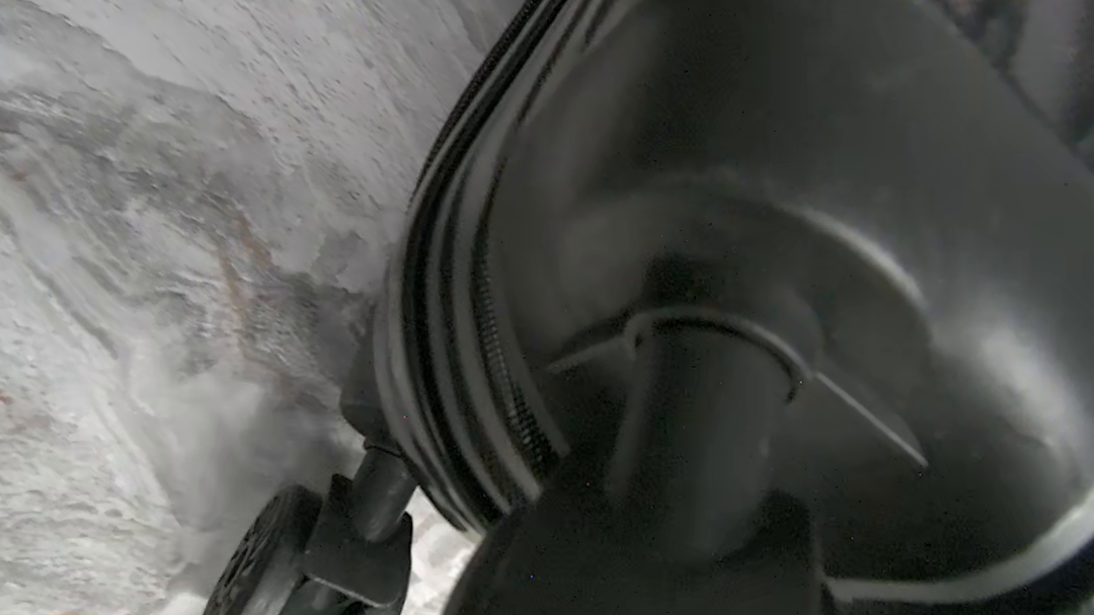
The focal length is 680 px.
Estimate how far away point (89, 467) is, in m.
0.210
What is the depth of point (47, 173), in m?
0.219
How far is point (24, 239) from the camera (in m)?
0.213
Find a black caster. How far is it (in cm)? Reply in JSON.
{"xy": [315, 572], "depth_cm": 19.8}
